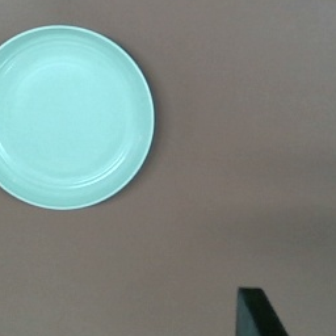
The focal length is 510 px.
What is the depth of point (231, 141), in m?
0.56
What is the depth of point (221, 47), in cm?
54.7
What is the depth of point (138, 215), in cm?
57.7
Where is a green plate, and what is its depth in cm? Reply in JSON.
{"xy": [61, 117], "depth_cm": 55.9}
